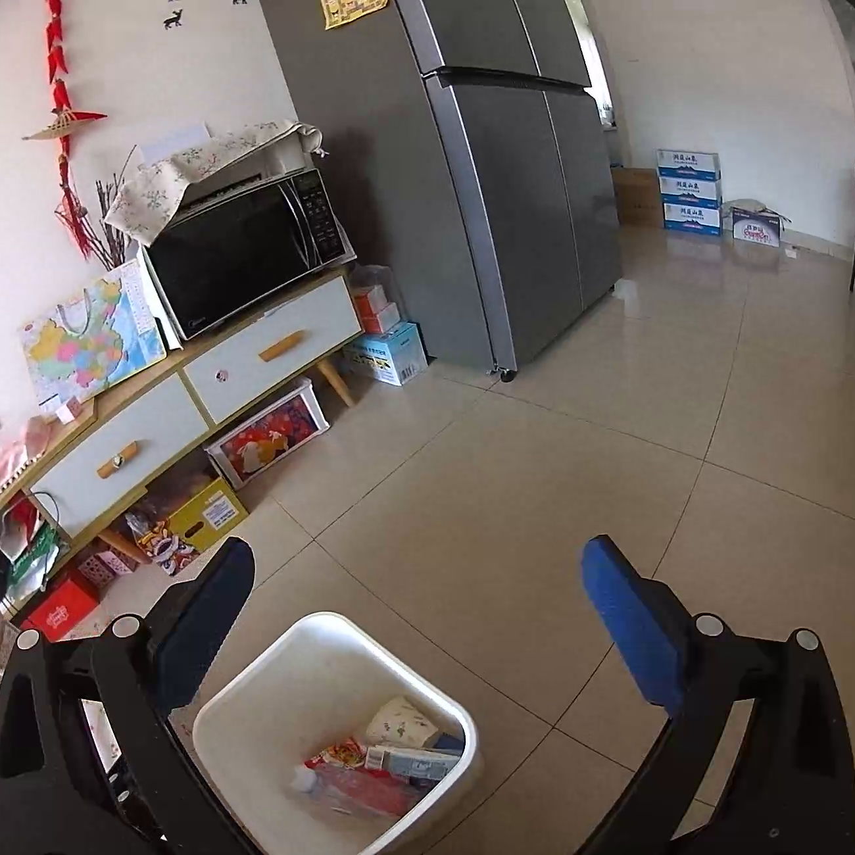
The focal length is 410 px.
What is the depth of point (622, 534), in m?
0.635
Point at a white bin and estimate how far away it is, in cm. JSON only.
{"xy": [316, 686], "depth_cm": 39.1}
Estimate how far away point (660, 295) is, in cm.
130.0
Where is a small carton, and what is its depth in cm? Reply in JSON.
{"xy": [392, 357], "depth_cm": 118.2}
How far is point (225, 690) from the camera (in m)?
0.311
